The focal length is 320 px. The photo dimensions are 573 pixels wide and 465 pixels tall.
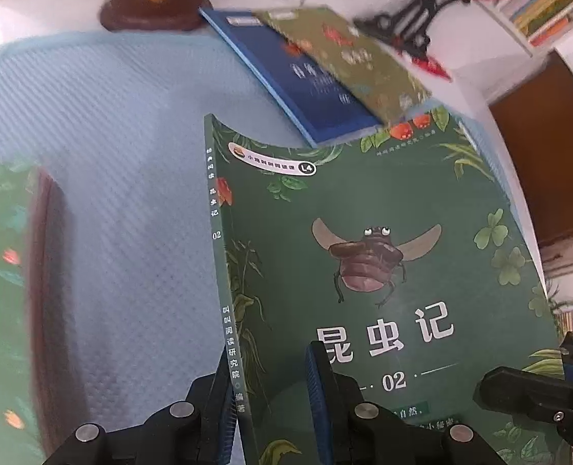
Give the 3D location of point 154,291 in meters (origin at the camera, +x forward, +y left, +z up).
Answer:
(0.184, 0.083, -0.036)

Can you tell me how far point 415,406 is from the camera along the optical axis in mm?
116

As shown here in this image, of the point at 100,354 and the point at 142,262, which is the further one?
the point at 142,262

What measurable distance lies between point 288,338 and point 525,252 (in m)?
0.122

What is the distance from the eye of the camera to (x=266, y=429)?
9.4 cm

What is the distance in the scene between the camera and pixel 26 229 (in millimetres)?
128

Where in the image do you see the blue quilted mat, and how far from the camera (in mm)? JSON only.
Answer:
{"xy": [112, 194], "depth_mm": 194}

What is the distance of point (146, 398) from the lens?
159 millimetres

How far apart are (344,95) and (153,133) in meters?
0.203

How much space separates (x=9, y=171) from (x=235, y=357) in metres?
0.167

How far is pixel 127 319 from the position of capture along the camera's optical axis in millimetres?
171

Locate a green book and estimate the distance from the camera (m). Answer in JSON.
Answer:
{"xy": [379, 287], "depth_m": 0.144}

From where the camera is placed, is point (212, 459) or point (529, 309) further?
point (529, 309)

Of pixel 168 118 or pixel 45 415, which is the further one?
pixel 168 118

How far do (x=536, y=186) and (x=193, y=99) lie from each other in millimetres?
669

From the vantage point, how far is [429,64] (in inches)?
19.15

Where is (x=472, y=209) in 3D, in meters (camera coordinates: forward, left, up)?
(0.142, -0.096, 0.014)

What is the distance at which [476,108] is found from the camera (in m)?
0.518

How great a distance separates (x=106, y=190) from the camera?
0.633 ft
